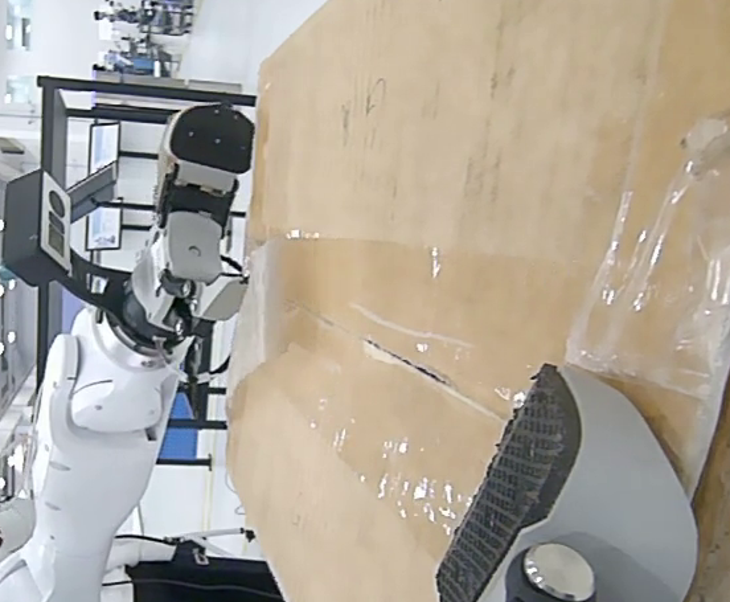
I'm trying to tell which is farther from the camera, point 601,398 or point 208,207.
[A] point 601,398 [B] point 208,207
[B]
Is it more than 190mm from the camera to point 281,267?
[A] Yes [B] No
[A]
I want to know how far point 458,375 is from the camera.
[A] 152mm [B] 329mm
[A]
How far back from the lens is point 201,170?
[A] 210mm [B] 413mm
[B]
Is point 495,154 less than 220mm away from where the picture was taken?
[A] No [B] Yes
[B]
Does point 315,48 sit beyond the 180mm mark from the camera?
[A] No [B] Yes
[B]
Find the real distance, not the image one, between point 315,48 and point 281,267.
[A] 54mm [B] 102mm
[B]
